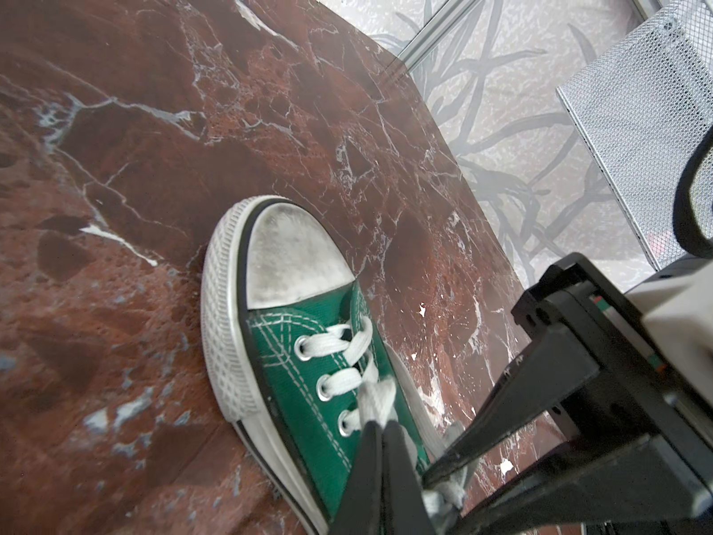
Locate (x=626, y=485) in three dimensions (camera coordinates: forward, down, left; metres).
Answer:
(0.088, 0.065, -0.086)

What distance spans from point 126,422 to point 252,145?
163 mm

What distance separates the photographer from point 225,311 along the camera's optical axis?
0.410ft

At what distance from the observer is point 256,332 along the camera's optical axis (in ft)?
0.404

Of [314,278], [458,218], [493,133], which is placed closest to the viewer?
[314,278]

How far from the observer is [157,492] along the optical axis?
0.363 feet

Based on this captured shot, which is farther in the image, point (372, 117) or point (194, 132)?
point (372, 117)

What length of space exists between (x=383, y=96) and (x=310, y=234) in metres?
0.375

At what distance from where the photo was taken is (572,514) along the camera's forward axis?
9.2 cm

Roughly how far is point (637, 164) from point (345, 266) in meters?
0.629

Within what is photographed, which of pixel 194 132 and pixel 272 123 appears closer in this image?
pixel 194 132

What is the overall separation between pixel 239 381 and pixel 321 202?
0.489 ft

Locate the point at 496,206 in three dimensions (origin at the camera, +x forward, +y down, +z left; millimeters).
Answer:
(655, -129, -318)

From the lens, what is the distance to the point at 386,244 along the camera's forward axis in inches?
11.15

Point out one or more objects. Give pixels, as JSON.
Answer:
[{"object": "white lace", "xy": [375, 398]}]

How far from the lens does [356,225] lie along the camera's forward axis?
26.2 centimetres

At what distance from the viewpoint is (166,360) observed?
12.9cm

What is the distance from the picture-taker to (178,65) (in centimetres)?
19.6
